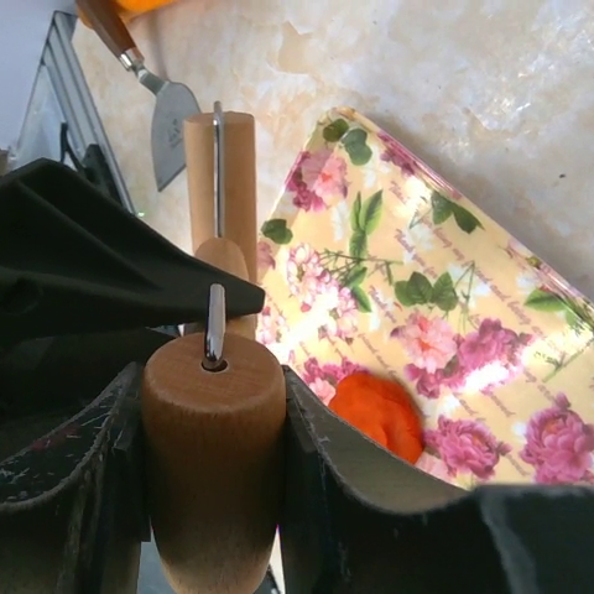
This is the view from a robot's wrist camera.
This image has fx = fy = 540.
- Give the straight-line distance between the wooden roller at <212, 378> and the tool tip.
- 1.7 in.
